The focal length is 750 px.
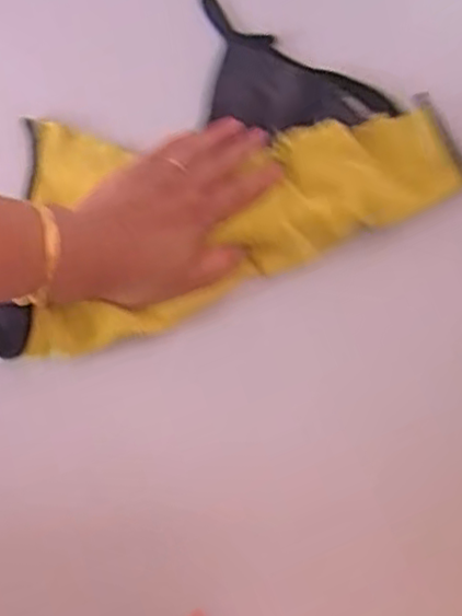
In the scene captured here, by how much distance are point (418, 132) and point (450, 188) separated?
0.044 metres

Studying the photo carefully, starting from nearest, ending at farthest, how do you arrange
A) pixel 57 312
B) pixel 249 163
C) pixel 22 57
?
1. pixel 57 312
2. pixel 249 163
3. pixel 22 57

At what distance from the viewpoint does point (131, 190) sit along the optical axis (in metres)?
0.468

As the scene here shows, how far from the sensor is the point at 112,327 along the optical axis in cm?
46.4

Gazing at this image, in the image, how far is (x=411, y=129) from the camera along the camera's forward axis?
20.52 inches

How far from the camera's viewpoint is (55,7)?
2.265 feet

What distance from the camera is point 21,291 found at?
0.410m

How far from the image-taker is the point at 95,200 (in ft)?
1.537

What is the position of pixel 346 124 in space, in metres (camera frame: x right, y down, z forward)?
(0.078, -0.124, 0.510)

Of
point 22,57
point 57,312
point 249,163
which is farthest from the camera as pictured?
point 22,57

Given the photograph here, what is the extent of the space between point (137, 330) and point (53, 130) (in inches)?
6.23

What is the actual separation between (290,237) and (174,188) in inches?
3.22

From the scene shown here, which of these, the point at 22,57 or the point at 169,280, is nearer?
the point at 169,280

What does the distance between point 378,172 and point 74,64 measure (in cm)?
39.7

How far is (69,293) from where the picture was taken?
1.500ft

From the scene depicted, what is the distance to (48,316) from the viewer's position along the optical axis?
451mm

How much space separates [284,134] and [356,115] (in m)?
0.052

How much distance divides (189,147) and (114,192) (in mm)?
62

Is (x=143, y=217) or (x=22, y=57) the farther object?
(x=22, y=57)

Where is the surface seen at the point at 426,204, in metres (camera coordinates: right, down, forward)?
(0.131, -0.070, 0.514)

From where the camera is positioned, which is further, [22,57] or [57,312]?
[22,57]

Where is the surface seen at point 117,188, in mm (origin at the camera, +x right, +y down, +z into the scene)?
(-72, -76, 474)

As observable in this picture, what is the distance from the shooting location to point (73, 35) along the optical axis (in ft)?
2.387
